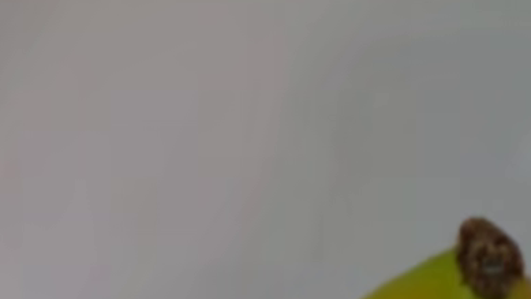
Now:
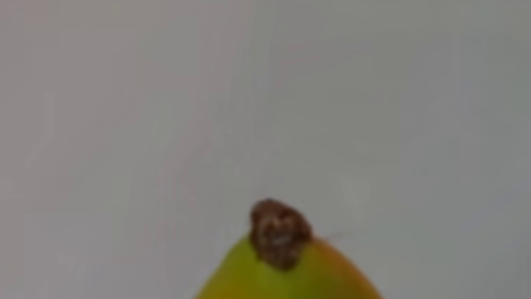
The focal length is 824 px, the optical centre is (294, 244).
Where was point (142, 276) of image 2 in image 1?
out of view
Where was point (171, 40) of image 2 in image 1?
[242, 75]
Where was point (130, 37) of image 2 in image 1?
[201, 70]
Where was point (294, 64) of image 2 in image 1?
[366, 107]
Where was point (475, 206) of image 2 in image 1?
out of view
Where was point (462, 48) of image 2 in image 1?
out of view
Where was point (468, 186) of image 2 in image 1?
out of view
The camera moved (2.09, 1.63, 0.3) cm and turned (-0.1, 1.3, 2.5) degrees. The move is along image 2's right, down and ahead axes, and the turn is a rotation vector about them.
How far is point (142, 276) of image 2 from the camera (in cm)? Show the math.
Match in image 1: out of view, so can't triangulate
Depth by eye ≈ 32.6 cm
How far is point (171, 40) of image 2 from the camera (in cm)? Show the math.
Match in image 1: (242, 75)
Lens distortion: small
With the camera's turn undone = (242, 75) rotated by (0.1, -1.3, -2.5) degrees = (216, 76)
Shift in x = 216 - 171 = 45 px
Pixels from centre = 216 - 294 = -78 px
Depth = (focal length · move right - pixels from centre · move ahead) / shift = (824 · 2.09 - (-78) · 0.3) / 45 = (1722.16 - (-23.4)) / 45 = 1745.56 / 45 = 38.8 cm
